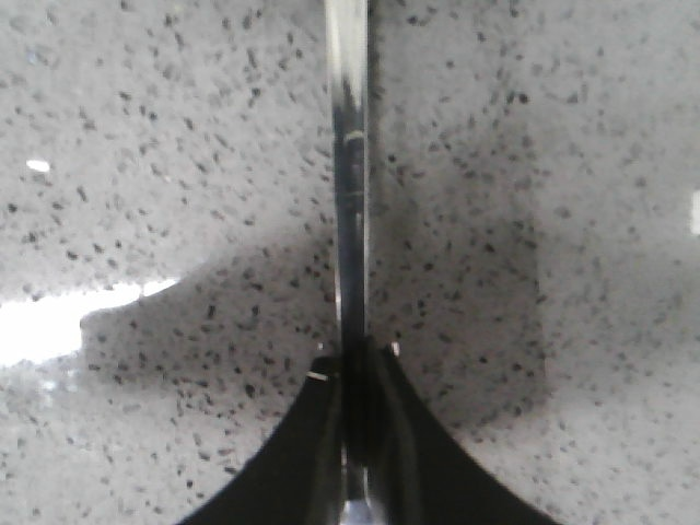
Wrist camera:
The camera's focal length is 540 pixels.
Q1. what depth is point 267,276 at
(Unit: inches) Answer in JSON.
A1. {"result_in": 4.7}

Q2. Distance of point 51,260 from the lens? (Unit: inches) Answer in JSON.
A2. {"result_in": 4.5}

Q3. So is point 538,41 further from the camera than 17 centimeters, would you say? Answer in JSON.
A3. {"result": false}

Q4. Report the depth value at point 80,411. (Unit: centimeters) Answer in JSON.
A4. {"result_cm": 12.1}

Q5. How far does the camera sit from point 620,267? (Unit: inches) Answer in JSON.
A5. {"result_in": 5.1}

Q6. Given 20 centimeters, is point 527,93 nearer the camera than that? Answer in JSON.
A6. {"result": true}

